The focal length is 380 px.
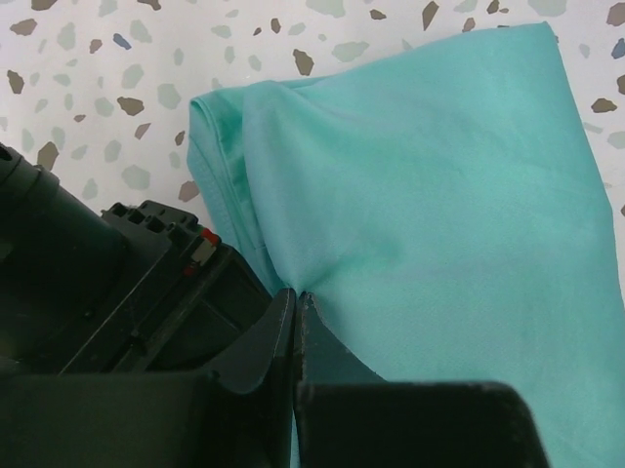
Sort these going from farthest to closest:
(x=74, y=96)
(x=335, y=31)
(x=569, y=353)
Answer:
1. (x=74, y=96)
2. (x=335, y=31)
3. (x=569, y=353)

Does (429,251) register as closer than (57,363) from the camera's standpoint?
No

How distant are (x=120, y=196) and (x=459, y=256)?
0.709ft

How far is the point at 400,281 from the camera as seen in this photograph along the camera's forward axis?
200 millimetres

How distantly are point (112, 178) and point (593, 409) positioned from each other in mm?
308

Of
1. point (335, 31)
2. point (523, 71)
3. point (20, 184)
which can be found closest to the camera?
point (20, 184)

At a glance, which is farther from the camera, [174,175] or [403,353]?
[174,175]

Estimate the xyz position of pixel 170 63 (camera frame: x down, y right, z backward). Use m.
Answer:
(-0.116, -0.099, -0.252)

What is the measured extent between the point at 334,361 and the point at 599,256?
0.188 metres

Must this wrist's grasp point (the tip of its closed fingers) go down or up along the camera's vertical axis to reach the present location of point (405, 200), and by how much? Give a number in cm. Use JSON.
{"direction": "up", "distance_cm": 4.5}

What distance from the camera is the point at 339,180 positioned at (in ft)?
0.684

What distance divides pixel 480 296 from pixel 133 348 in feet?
0.535

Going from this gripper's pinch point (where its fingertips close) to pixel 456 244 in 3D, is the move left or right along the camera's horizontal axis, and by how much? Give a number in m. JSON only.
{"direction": "right", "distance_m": 0.081}

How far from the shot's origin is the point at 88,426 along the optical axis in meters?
0.031

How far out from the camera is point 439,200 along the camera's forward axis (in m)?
0.207

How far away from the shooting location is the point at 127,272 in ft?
0.451

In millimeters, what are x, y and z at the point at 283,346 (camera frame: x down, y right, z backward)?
(26, -8, -90)

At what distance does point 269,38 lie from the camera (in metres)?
0.243

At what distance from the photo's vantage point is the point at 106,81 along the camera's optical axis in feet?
0.847

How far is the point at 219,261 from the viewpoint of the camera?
0.156m

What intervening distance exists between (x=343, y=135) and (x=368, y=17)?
3.30 inches

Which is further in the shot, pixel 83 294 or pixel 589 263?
pixel 589 263

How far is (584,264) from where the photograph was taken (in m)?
0.198

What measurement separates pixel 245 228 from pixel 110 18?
0.617ft

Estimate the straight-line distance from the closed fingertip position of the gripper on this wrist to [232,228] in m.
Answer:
0.074

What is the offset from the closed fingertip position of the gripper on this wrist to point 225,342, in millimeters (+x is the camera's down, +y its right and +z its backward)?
(23, -33, -20)

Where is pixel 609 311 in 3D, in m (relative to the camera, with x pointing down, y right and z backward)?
(0.039, 0.151, -0.195)
